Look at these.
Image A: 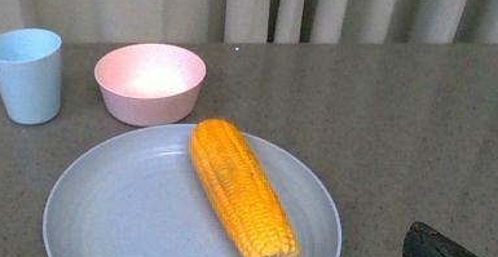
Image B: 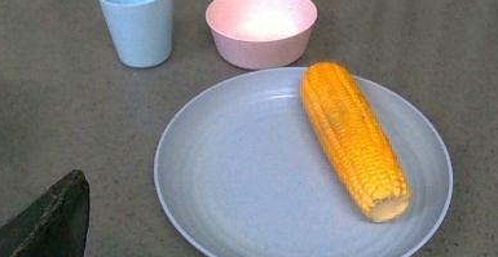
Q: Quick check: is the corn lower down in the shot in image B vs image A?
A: no
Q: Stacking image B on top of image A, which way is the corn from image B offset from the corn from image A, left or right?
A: right
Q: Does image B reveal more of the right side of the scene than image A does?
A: no
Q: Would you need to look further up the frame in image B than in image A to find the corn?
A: yes
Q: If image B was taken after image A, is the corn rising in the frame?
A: yes
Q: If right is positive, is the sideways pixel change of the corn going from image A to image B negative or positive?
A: positive
